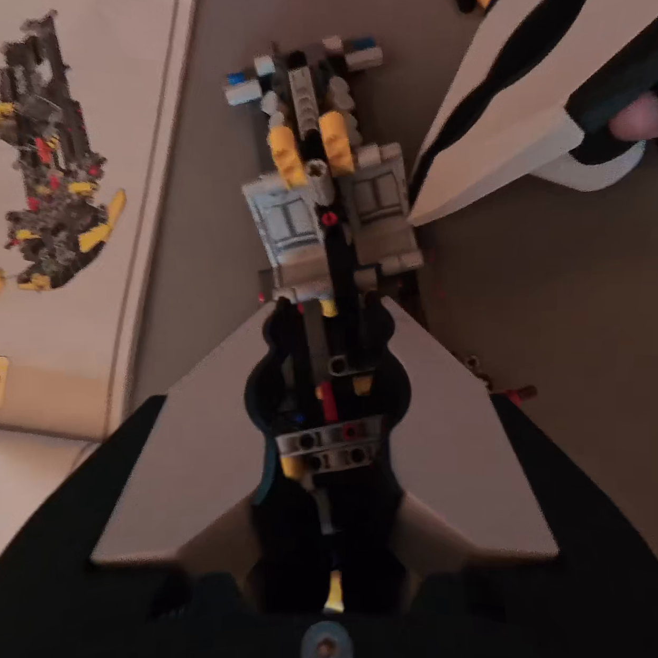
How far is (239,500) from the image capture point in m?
0.070

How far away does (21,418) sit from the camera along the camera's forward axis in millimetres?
189

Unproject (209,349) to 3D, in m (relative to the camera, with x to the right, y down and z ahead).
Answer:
(-0.053, 0.011, 0.189)

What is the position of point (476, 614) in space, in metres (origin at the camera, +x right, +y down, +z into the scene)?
(0.022, 0.044, 0.061)

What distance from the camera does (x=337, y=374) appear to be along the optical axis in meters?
0.146

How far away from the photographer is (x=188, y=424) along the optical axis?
8.7 cm

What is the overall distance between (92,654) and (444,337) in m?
0.152

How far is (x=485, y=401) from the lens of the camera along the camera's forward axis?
0.092 meters

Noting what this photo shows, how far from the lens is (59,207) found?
21.7cm

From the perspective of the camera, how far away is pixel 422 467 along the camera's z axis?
0.250 ft

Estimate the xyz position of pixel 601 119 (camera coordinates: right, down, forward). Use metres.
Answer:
(0.073, -0.054, 0.117)

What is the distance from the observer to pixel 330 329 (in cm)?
15.3

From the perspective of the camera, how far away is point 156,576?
59 millimetres
